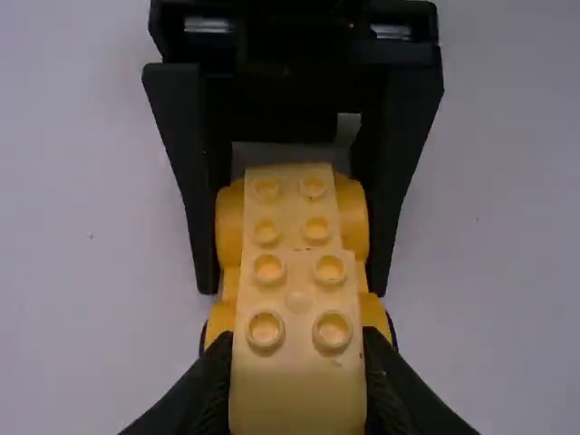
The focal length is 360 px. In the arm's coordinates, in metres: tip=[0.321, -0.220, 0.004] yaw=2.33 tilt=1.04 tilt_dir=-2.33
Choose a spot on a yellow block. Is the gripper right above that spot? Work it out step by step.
Yellow block: at (299, 385)
Where the gripper would land: (299, 349)
Offset right in the picture ≈ 0.000 m
Offset up in the picture ≈ -0.010 m
Picture right, in the arm's axes = (cos(yaw), sin(yaw)) = (cos(2.33), sin(2.33)) = (-0.688, 0.725)
Picture up, in the arm's axes = (-sin(yaw), cos(yaw)) = (-0.725, -0.688)
Move = offset right × picture right + offset up × picture up = 0.000 × (-0.688, 0.725) + (-0.010) × (-0.725, -0.688) = (0.007, 0.007) m
Goal = tip + move = (0.321, -0.220) + (0.007, 0.007) = (0.328, -0.213) m
Length of the move = √(0.007² + 0.007²) = 0.010 m
Lined up (within 0.02 m)? 0.010 < 0.02, so yes
